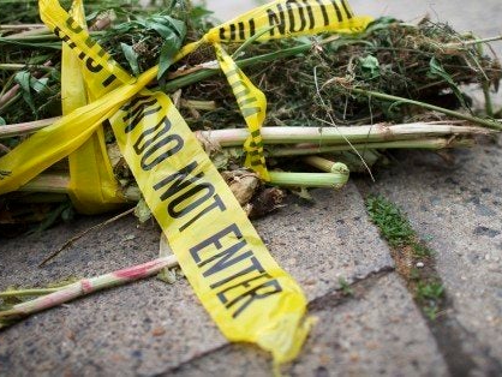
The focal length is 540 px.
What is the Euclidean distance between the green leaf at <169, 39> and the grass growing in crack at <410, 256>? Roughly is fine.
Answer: Measured point to point, the green leaf at <169, 39> and the grass growing in crack at <410, 256> are 348 millimeters apart.
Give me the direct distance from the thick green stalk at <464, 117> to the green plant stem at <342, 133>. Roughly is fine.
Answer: Measured point to point, the thick green stalk at <464, 117> and the green plant stem at <342, 133> are 134 millimeters apart.
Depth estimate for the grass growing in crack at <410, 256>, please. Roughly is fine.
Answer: The z-distance from the camera to the grass growing in crack at <410, 256> is 541 millimeters.
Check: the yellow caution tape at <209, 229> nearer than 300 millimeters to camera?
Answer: no
